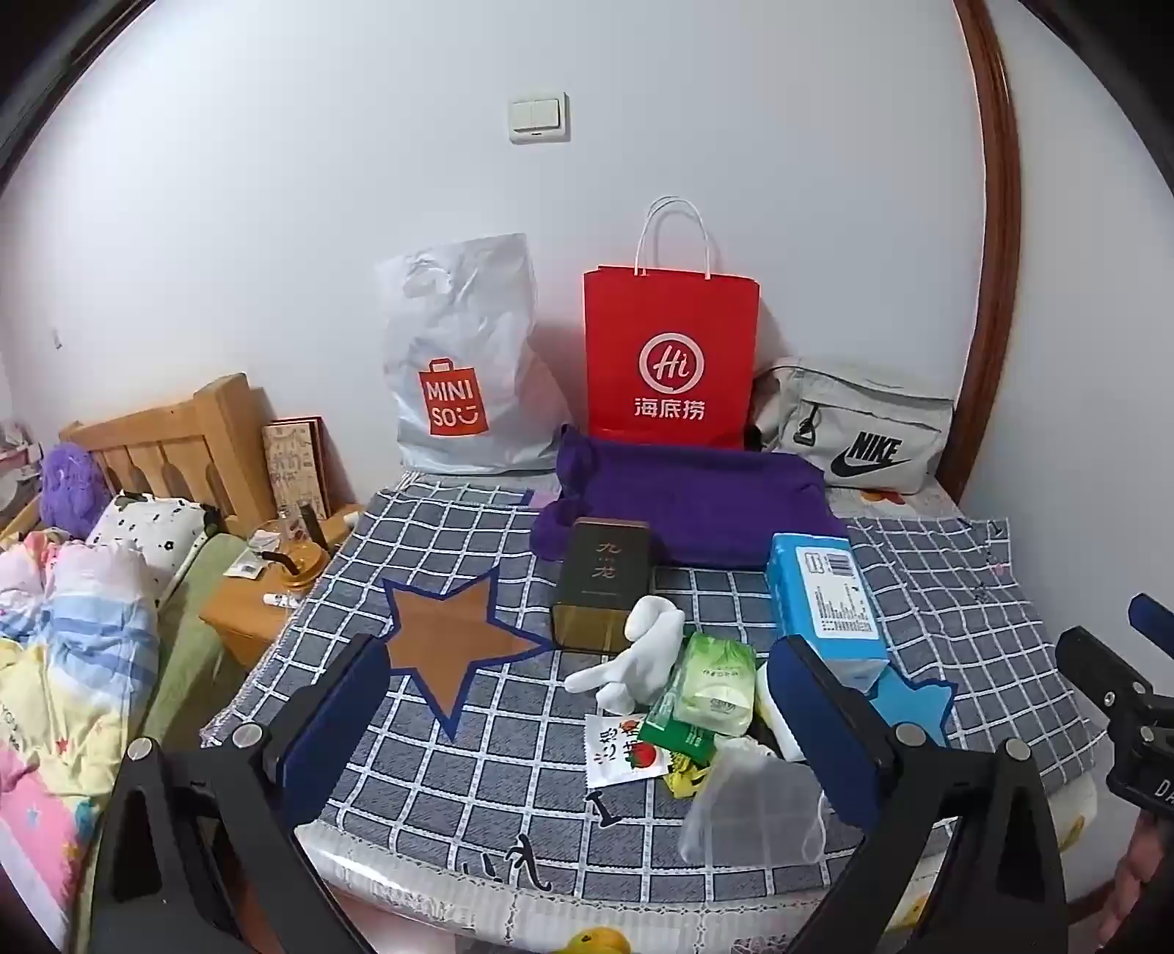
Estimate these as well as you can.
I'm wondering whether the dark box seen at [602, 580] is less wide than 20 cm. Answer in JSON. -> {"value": true}
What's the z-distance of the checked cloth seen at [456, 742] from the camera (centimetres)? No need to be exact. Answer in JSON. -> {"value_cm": 31}
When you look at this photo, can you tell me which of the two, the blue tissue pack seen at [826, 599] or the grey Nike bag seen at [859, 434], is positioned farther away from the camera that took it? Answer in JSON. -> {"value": "grey Nike bag"}
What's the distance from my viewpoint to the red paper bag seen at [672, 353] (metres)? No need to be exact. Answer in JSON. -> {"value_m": 0.55}
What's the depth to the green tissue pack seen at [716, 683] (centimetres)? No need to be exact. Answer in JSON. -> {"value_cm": 29}
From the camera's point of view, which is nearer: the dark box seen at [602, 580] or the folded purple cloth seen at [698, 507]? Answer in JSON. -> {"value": "dark box"}
